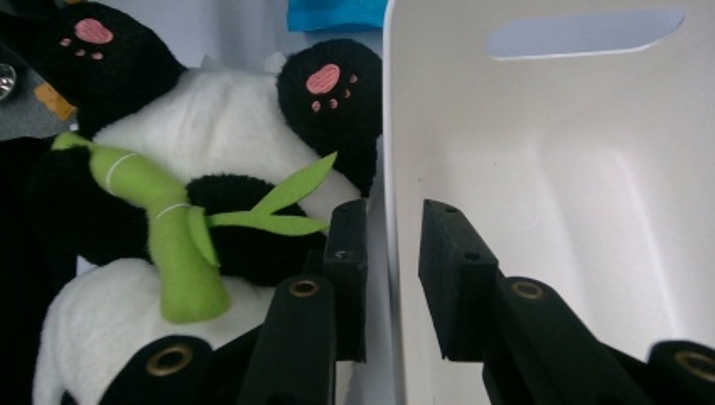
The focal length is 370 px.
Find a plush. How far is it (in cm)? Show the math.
Location: (230, 129)
Endpoints: (27, 208), (372, 176)
Size in pixels = √((372 - 27)² + (208 - 176)²) = 346 px
Real size ≈ 14.7 cm
Depth = focal length × real size / size in pixels = 370 × 14.7 / 346 = 15.7 cm
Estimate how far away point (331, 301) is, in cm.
6.6
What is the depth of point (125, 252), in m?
0.160
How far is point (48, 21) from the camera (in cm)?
14.7
